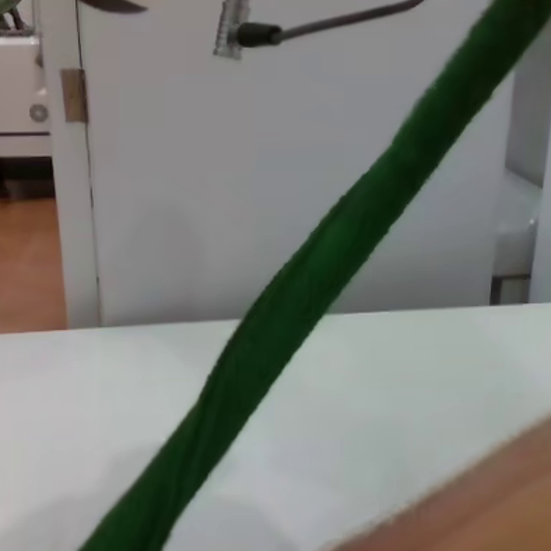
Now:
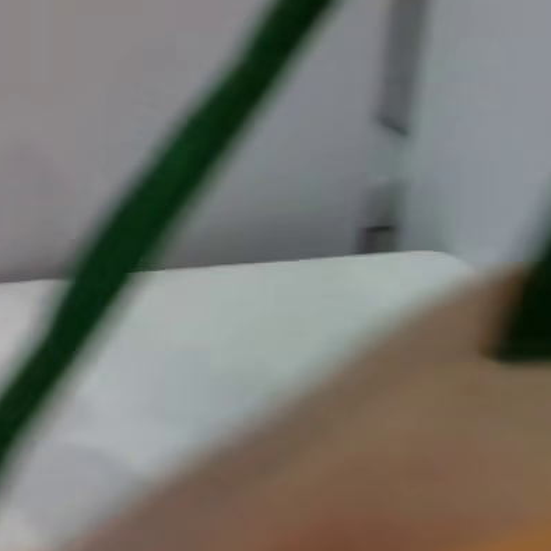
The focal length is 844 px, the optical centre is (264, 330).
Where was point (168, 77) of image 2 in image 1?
[307, 132]
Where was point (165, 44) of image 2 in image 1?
[306, 100]
